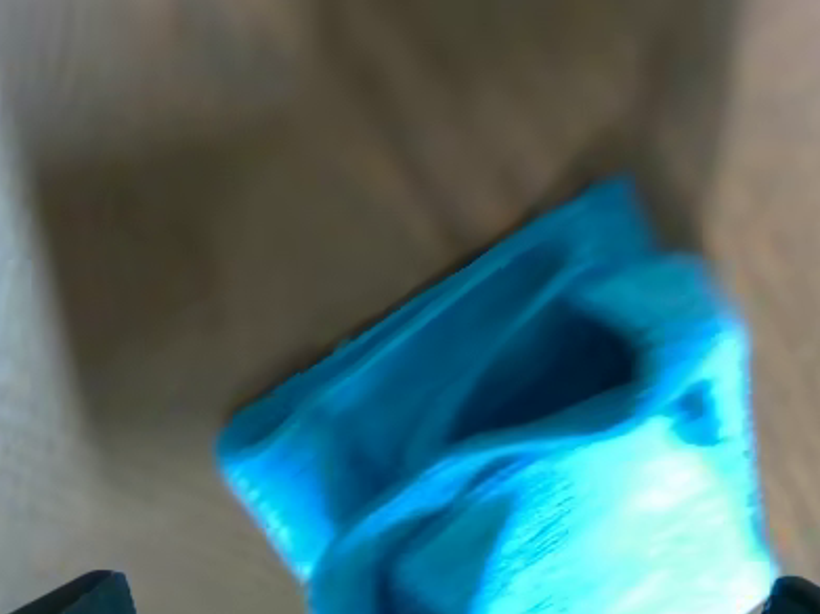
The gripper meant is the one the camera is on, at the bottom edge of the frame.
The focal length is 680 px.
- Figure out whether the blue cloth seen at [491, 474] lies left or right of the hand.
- Right, I think.
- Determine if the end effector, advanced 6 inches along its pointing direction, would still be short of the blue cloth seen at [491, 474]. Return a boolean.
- false
